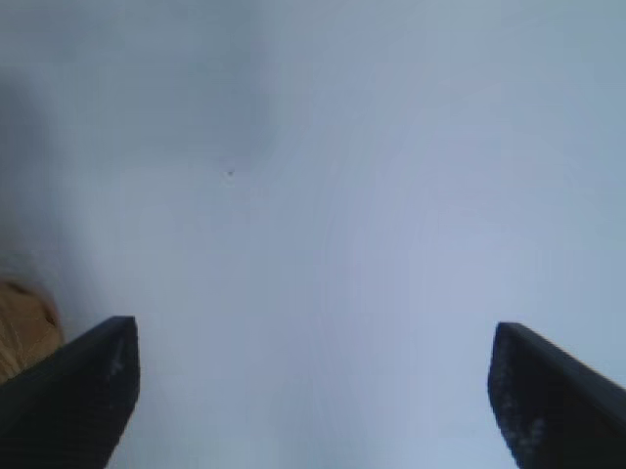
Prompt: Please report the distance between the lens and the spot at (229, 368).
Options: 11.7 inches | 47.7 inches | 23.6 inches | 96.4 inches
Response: 11.7 inches

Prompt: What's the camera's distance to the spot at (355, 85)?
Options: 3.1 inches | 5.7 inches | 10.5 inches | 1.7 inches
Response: 10.5 inches

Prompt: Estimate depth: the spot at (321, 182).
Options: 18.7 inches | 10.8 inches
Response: 10.8 inches

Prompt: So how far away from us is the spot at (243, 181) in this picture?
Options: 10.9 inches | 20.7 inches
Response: 10.9 inches

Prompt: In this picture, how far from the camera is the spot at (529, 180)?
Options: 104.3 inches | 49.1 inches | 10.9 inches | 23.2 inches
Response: 10.9 inches

